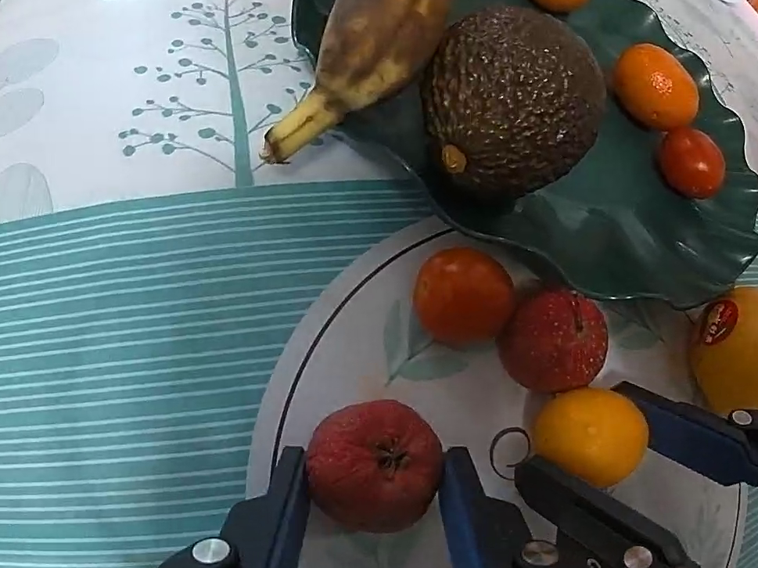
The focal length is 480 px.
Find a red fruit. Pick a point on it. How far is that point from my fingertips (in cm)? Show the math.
Where the fingertips would meet: pixel (366, 466), depth ≈ 13.1 cm
Red fruit: pixel (371, 458), depth ≈ 10.6 cm
Ahead = object depth - fingertip depth = 10.6 - 13.1 = -2.5 cm
Right of the fingertips ≈ 0.1 cm
Down from the fingertips ≈ -0.8 cm
Distance = √(ahead² + right² + down²) = √((-2.5)² + 0.1² + (-0.8)²) = 2.6 cm
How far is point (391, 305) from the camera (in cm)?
14.8
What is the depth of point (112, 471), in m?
0.118
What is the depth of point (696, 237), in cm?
17.3
